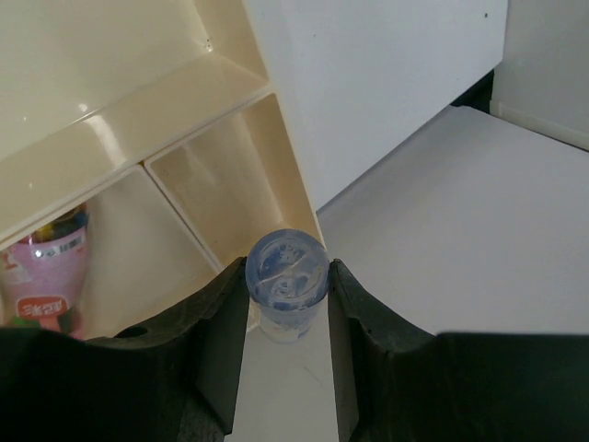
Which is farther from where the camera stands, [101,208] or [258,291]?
[101,208]

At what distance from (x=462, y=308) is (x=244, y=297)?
25.5cm

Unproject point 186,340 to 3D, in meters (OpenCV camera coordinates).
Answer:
(-0.022, 0.023, 0.069)

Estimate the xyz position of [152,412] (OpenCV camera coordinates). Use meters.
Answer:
(-0.025, 0.032, 0.059)

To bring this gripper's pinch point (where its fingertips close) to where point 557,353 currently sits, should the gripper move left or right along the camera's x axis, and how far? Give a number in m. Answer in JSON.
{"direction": "right", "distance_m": 0.029}

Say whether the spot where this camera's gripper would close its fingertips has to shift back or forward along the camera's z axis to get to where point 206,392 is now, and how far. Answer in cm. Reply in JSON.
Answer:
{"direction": "back", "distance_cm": 6.7}

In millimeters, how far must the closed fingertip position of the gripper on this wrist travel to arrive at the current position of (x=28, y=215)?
111

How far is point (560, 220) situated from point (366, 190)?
195 millimetres

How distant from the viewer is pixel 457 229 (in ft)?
1.20

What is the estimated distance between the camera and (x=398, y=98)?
33.4 cm

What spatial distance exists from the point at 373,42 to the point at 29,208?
9.98 inches

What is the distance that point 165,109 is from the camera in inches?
7.16

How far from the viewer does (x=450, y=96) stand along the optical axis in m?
0.37

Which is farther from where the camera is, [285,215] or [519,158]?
[519,158]

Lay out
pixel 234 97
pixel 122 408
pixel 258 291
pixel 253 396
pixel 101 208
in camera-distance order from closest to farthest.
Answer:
pixel 122 408, pixel 258 291, pixel 234 97, pixel 101 208, pixel 253 396

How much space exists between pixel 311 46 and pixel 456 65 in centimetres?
17.7

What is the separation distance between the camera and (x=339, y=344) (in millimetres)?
95

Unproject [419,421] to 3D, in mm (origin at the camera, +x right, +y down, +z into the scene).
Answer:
(14, 24, 42)

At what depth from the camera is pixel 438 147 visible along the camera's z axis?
434 millimetres

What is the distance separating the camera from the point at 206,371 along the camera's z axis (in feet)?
0.27

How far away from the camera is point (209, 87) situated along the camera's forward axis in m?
0.18

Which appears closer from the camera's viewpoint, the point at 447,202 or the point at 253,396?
the point at 253,396

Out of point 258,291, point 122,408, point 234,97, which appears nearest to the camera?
point 122,408

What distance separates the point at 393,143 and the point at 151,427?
0.34 m

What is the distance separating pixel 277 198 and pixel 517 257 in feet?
0.74

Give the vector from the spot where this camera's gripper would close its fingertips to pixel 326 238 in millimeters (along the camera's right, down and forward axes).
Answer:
(33, 4, 261)

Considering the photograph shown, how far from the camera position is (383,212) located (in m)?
0.41
